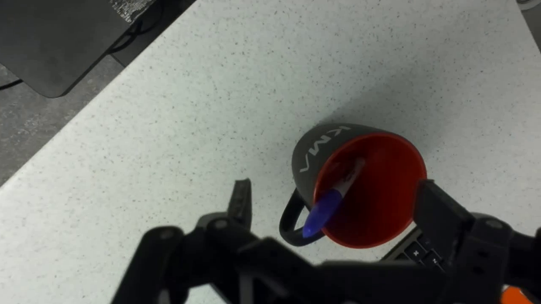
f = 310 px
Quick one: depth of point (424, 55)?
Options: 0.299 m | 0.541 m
0.299 m

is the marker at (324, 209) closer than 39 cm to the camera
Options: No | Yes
Yes

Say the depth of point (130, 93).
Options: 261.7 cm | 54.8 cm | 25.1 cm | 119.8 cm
25.1 cm

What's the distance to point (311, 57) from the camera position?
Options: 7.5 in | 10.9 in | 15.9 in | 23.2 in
10.9 in

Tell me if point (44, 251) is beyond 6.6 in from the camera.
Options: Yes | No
Yes

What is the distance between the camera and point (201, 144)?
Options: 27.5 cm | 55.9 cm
27.5 cm

